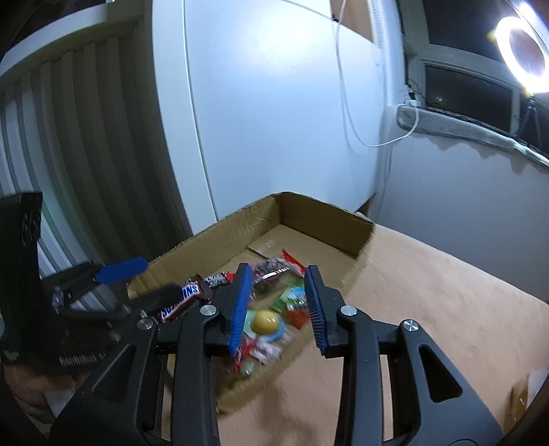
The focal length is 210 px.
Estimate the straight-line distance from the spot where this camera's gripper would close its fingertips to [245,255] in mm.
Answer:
175

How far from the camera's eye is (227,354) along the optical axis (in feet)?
0.209

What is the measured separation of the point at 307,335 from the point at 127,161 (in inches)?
13.08

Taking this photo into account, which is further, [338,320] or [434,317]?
[434,317]

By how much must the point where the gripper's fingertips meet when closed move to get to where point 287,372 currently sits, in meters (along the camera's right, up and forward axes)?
(0.010, -0.107, 0.028)

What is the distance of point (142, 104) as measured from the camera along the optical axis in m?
0.231

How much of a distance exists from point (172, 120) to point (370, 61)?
0.556m

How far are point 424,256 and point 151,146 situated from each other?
0.447 m

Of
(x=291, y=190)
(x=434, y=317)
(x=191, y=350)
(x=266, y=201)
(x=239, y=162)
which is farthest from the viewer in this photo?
(x=291, y=190)

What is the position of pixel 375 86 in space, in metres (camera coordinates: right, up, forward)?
(0.292, 0.379, 0.479)

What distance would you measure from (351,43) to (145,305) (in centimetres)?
58.0

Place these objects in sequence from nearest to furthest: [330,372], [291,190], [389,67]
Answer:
[330,372] → [291,190] → [389,67]

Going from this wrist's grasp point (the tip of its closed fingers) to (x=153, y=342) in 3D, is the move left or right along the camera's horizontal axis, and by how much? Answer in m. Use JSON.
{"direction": "left", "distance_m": 0.045}

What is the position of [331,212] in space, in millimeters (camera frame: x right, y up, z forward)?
(77, 7, 281)

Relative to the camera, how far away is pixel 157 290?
12.7 centimetres

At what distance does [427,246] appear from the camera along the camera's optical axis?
0.274 meters

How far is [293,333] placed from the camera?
7.48 inches

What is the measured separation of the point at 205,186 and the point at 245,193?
0.229 ft

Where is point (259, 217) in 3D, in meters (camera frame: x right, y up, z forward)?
(-0.022, 0.000, 0.319)

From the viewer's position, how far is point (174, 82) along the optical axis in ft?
0.538

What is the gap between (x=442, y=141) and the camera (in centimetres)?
46.7

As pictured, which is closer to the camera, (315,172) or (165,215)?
(165,215)

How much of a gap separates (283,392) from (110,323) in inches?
5.93

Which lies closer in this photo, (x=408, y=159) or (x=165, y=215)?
(x=165, y=215)

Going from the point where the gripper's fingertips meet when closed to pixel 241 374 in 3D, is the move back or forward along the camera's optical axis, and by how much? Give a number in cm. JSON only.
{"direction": "forward", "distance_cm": 2.3}

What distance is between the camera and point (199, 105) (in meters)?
0.199

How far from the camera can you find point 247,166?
283 millimetres
